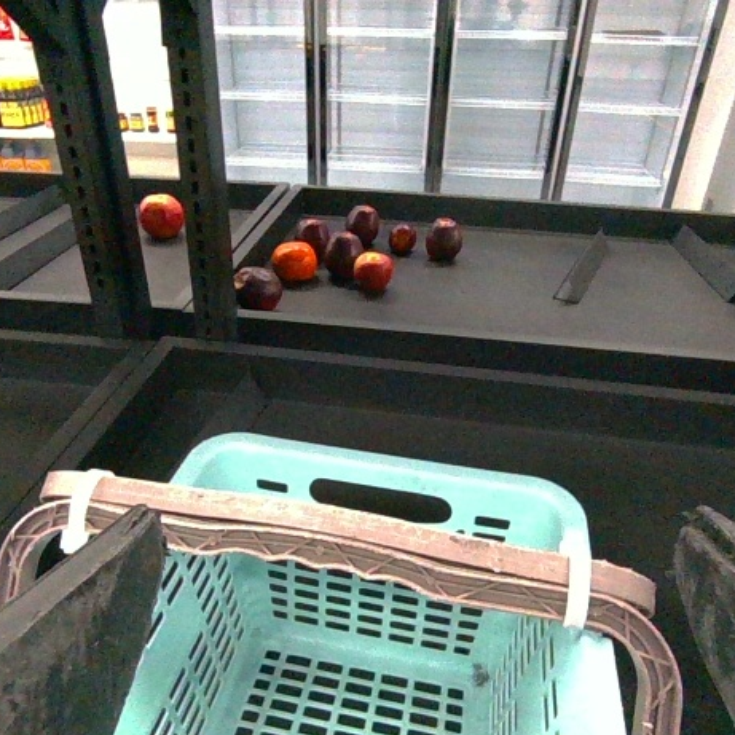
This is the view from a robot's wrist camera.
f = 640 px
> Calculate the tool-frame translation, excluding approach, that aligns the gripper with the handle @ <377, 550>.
It's 0.001 meters left and 0.111 meters down.
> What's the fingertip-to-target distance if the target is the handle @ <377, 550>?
0.155 meters in a straight line.
